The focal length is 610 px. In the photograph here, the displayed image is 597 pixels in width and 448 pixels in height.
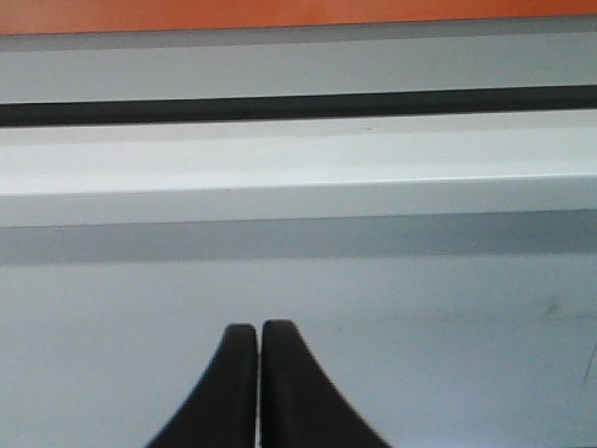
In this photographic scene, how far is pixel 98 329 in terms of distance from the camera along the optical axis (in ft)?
1.077

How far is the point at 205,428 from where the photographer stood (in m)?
0.079

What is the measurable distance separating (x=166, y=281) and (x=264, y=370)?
0.226 meters

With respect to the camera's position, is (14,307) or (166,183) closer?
(166,183)

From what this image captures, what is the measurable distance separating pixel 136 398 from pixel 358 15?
246 mm

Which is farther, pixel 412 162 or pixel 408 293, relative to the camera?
pixel 408 293

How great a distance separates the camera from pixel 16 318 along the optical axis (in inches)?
12.62

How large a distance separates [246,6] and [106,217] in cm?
11.9

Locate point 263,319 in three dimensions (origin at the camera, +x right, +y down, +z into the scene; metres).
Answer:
(-0.019, 0.052, 0.332)

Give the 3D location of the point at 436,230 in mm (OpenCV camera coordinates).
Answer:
(69, 3, 310)

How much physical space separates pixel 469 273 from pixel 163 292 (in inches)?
6.34

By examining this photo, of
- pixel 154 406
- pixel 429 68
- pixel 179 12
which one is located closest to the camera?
pixel 179 12

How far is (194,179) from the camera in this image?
283 millimetres

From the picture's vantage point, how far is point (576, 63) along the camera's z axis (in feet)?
1.052

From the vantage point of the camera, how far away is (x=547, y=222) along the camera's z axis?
0.311 metres

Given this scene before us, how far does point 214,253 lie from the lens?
307 millimetres

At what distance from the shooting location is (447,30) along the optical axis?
0.300m

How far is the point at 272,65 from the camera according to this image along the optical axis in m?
0.307

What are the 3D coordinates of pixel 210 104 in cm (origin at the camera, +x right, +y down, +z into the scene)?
(-4.7, -6.4, 32.0)

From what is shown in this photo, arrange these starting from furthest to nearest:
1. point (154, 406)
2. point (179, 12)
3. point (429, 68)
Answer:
point (154, 406), point (429, 68), point (179, 12)

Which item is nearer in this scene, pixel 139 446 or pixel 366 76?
pixel 366 76

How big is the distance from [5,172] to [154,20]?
0.101m

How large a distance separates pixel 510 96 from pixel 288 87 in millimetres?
119
